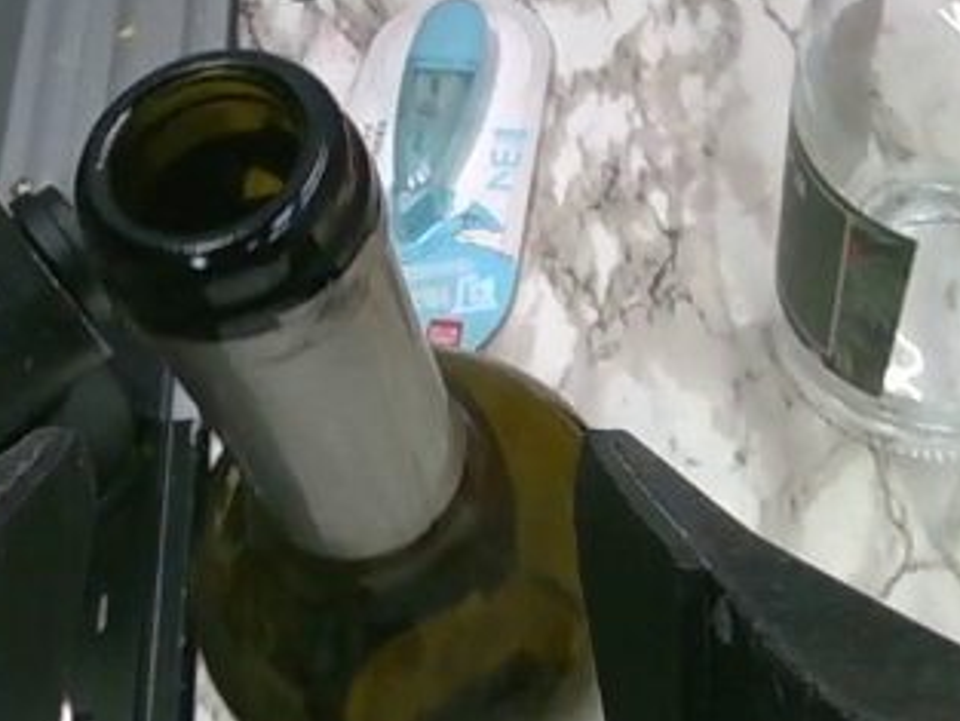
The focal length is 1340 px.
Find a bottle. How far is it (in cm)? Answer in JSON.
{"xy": [381, 572], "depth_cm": 17.7}
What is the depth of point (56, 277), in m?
0.330
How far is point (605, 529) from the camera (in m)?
0.128
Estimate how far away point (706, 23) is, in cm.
49.4
